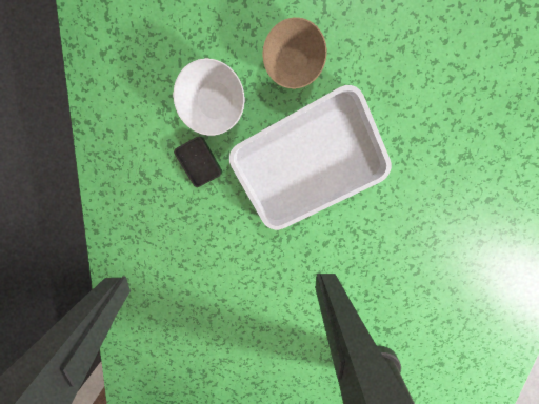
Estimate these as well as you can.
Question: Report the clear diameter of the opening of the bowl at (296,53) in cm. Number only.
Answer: 8.7

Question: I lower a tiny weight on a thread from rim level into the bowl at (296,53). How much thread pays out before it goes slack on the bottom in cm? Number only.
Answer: 3.2

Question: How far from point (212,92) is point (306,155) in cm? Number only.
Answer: 18.3

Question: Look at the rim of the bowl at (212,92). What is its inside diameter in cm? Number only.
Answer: 10.2

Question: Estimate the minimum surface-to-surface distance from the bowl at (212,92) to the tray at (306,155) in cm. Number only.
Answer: 2.6

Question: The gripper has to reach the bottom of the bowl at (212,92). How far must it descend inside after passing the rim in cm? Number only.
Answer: 3.8

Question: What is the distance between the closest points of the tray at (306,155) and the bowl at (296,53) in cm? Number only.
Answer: 2.5

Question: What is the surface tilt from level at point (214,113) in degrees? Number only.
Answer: 2

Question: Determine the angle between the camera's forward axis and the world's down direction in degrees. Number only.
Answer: 16

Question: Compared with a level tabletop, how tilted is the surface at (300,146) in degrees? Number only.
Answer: 0

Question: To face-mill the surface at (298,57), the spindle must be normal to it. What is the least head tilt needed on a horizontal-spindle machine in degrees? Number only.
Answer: 90

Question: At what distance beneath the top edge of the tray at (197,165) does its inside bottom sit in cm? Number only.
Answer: 1.0

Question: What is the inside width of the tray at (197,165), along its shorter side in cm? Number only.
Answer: 4.9

